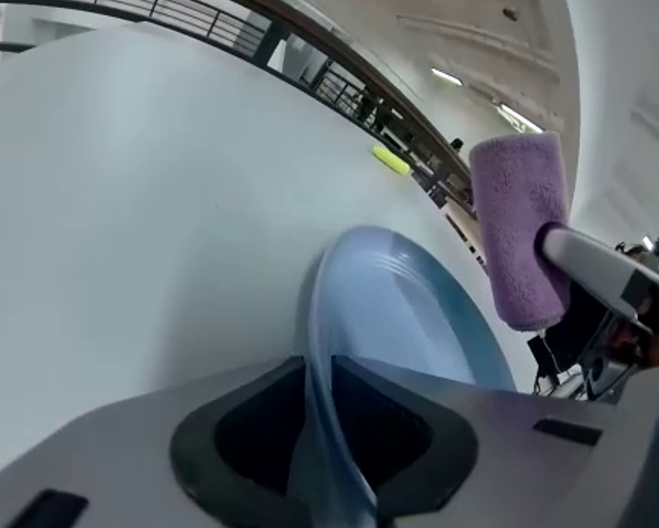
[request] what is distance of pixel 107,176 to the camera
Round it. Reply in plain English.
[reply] From the lens, pixel 107,176 is about 4 inches away.
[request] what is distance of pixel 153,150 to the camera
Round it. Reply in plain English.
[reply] From the lens, pixel 153,150 is about 6 inches away.
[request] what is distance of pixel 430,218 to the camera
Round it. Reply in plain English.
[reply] From the lens, pixel 430,218 is about 22 inches away.
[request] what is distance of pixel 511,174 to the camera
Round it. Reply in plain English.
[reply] From the lens, pixel 511,174 is about 5 inches away.
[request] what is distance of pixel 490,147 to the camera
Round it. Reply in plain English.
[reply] From the lens, pixel 490,147 is about 5 inches away.
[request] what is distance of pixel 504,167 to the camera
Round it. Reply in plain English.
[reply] From the lens, pixel 504,167 is about 5 inches away.
